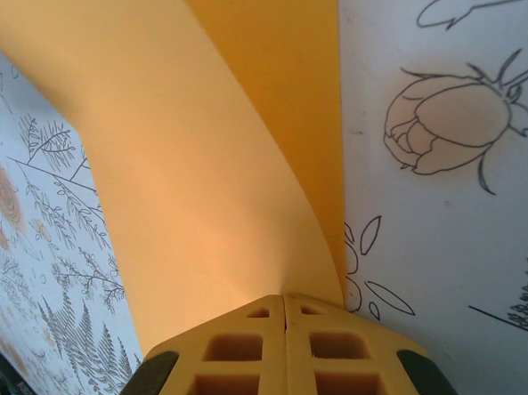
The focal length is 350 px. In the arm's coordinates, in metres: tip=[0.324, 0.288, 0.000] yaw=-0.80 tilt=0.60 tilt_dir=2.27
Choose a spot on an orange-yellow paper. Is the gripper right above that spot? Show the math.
Orange-yellow paper: at (215, 229)
Going straight down, the gripper lands at: (287, 311)
Gap right in the picture ~ -0.023 m
Gap up in the picture ~ 0.018 m
Picture right, in the arm's axes = (cos(yaw), sin(yaw)) = (cos(-0.80), sin(-0.80)) = (0.697, -0.717)
Picture up, in the arm's axes = (-sin(yaw), cos(yaw)) = (0.717, 0.697)
Move = gap right * picture right + gap up * picture up = -0.023 * (0.697, -0.717) + 0.018 * (0.717, 0.697) = (-0.003, 0.029) m
Target = tip + move = (0.324, 0.288) + (-0.003, 0.029) = (0.321, 0.317) m
Length of the move = sqrt((-0.003)**2 + 0.029**2) = 0.029 m
Lined up (within 0.02 m)? 0.029 >= 0.02, so no
